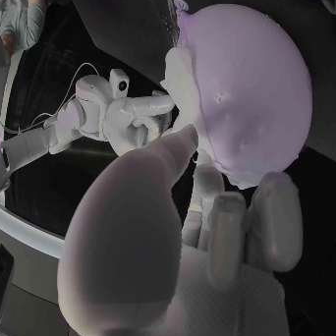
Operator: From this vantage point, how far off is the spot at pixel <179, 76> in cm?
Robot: Close to 11.6 cm.
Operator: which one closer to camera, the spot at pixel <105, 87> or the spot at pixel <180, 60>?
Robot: The spot at pixel <180, 60> is closer.
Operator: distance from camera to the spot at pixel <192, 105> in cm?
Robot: That's 12.5 cm.
